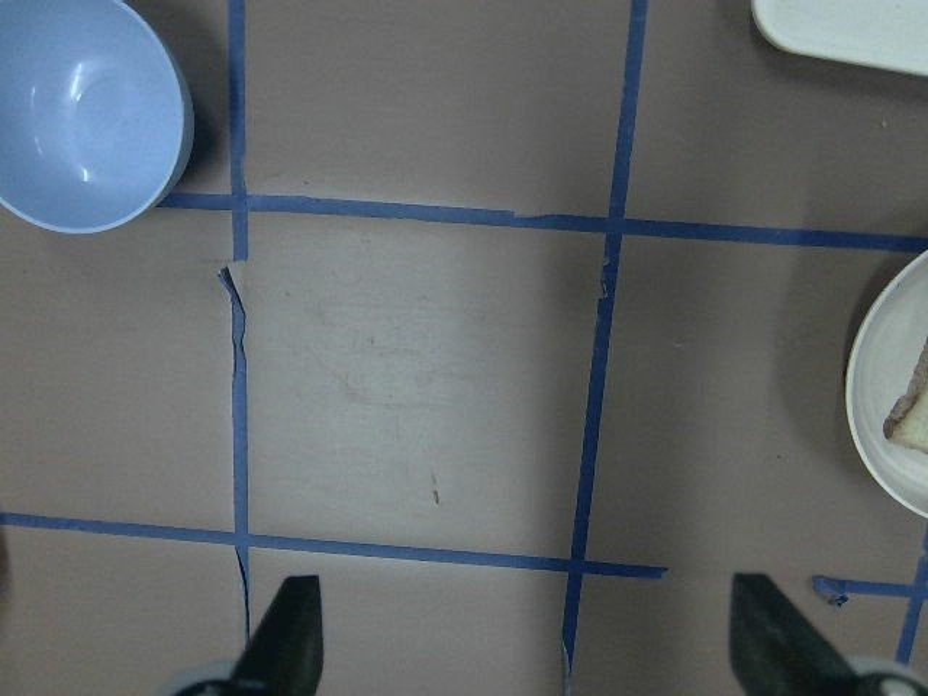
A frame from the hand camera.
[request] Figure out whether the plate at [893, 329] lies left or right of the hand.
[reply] right
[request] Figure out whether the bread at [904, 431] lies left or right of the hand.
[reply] right
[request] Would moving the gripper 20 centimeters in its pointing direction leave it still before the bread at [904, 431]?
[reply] Yes.
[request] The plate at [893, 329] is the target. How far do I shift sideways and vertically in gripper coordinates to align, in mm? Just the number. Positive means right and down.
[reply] (255, -40)
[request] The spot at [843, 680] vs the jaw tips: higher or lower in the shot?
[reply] Lower.
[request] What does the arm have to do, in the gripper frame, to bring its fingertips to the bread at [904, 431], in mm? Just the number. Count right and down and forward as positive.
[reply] (261, 23, 265)
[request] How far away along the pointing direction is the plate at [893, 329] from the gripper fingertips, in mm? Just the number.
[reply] 273
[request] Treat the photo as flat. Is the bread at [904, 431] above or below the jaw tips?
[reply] Above.
